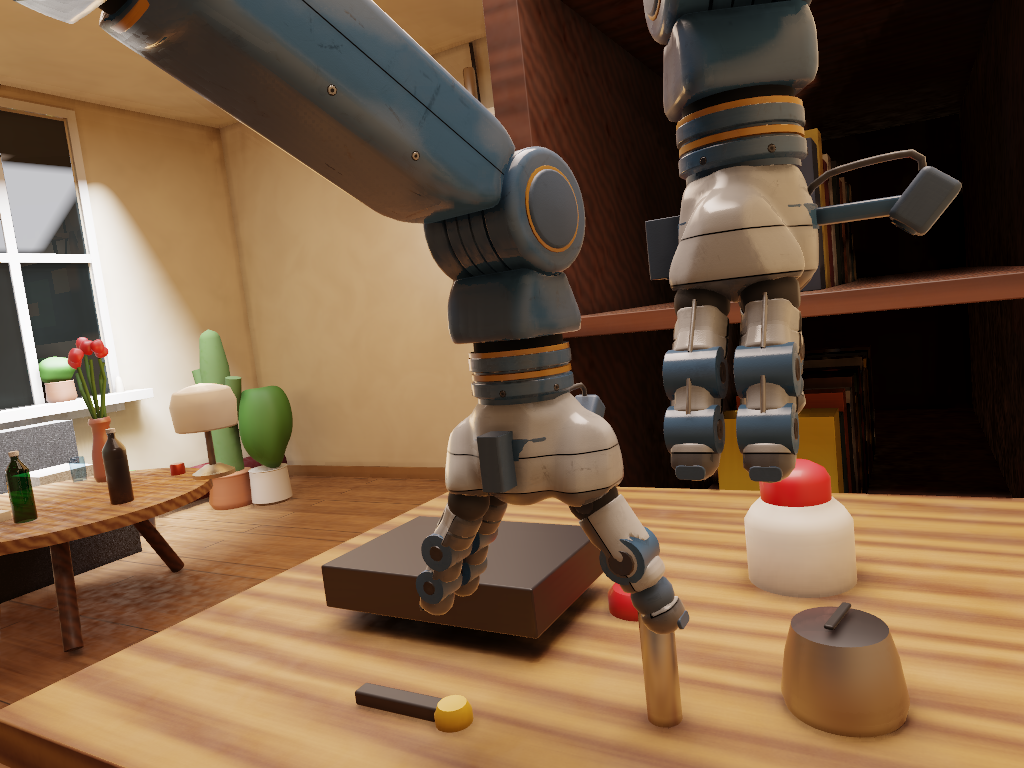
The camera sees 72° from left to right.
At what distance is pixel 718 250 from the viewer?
30.4cm

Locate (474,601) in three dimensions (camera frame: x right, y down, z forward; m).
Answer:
(-0.030, 0.174, 0.559)

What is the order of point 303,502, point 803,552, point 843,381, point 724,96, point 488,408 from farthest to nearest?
1. point 303,502
2. point 843,381
3. point 803,552
4. point 488,408
5. point 724,96

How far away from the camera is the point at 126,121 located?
15.421 ft

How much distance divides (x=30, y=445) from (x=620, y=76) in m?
3.840

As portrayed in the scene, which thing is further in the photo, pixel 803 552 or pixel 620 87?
pixel 620 87

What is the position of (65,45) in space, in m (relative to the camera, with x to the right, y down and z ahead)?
(-2.324, -1.762, 3.649)

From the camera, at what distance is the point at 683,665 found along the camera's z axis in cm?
51.2

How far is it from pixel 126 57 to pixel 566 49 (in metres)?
3.701

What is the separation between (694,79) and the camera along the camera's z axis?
31.5 centimetres

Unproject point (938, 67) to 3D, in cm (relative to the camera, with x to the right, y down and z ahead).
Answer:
(112.0, -83.1, 184.2)

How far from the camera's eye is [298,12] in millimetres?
269

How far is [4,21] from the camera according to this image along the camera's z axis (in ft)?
10.910

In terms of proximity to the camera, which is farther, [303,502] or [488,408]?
[303,502]

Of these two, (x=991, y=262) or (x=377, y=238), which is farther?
(x=377, y=238)

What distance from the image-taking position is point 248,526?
4107 millimetres

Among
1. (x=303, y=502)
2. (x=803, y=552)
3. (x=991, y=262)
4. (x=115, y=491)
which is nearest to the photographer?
(x=803, y=552)

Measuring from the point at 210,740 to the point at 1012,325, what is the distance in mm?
1546

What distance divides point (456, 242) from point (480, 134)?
6.2 cm

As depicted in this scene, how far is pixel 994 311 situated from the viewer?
1680 mm

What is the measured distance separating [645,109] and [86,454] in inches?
165.98

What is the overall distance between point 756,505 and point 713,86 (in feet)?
1.405

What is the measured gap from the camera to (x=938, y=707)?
0.431 m
